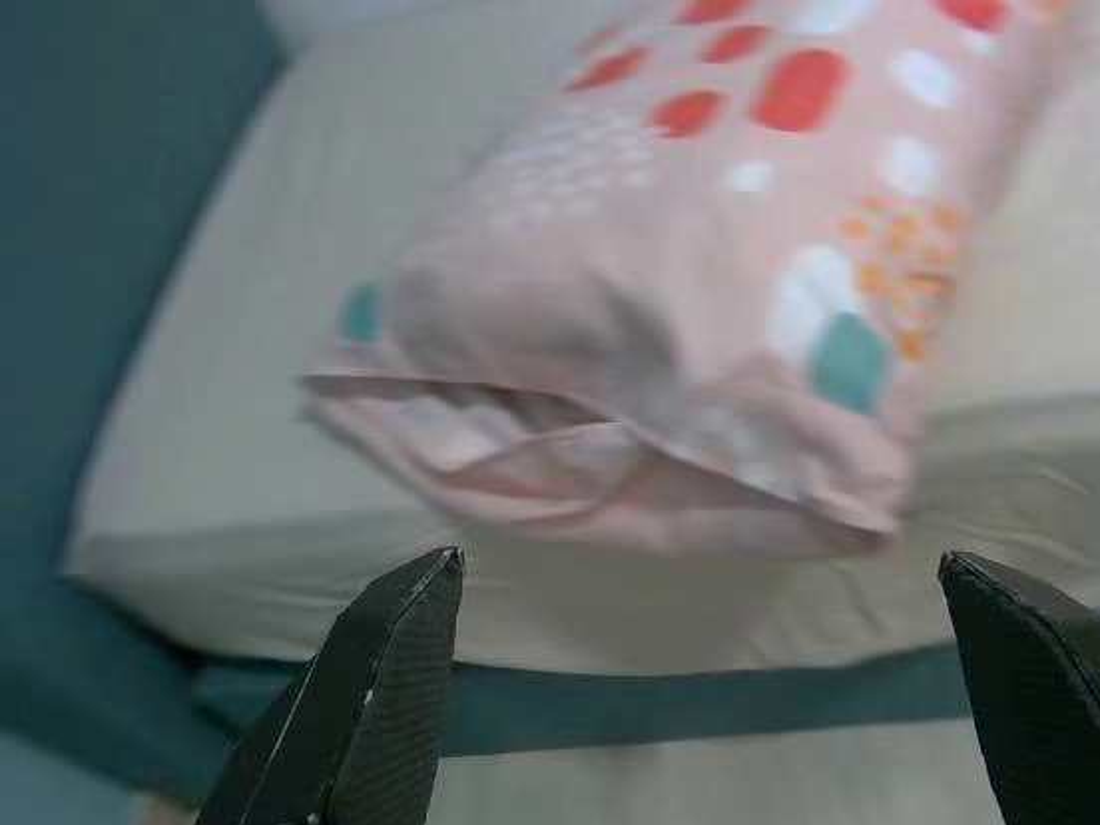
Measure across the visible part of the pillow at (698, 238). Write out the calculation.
True size ≈ 32.2 cm
Edge pixels: (478, 169), (940, 315)
Size in pixels = √((940 − 478)² + (315 − 169)²) = 485 px
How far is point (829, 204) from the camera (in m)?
0.443
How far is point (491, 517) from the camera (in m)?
0.509
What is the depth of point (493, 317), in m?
0.491
